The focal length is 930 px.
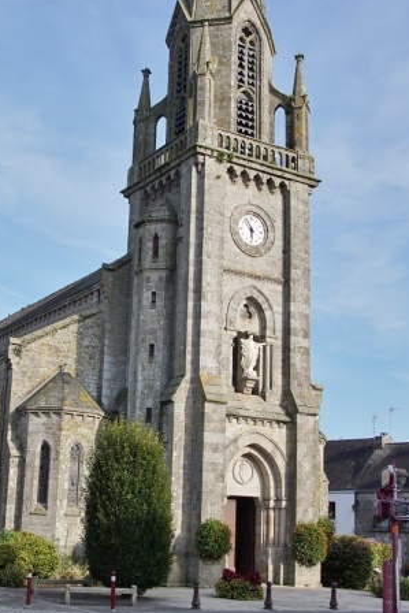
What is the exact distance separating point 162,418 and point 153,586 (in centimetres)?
737

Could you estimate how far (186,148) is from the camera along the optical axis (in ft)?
113

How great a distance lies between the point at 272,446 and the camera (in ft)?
110

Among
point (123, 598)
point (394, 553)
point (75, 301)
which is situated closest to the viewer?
point (394, 553)

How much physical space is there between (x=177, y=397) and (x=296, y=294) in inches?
278

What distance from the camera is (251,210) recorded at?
1394 inches

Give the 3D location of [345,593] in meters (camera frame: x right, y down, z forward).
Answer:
(4.75, 9.70, 31.93)

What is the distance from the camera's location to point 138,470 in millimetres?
25799

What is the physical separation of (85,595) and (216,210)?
48.7ft

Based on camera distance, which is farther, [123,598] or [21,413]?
[21,413]

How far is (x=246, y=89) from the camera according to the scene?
121 feet

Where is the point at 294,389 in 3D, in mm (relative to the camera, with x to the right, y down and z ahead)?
(3323, 3054, 34601)

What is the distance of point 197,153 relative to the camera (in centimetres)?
3383

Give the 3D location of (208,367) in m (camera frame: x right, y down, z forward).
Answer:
(0.13, 2.11, 32.29)

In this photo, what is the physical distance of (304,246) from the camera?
3640cm

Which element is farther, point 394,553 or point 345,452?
point 345,452

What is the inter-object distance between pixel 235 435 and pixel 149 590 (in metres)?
6.85

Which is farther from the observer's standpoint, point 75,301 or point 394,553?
point 75,301

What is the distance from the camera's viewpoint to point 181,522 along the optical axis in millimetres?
30812

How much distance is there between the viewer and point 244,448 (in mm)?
33023

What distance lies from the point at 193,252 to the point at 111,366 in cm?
597

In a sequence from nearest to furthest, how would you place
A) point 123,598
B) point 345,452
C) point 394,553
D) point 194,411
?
point 394,553
point 123,598
point 194,411
point 345,452

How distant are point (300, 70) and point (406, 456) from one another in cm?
3293
